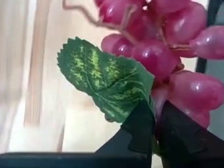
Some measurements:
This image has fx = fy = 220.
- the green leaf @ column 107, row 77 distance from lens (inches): 4.2
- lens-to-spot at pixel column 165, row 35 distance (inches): 4.6
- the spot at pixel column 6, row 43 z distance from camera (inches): 9.1
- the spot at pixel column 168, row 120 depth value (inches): 3.1
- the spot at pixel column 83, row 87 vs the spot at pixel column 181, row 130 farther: spot at pixel column 83, row 87
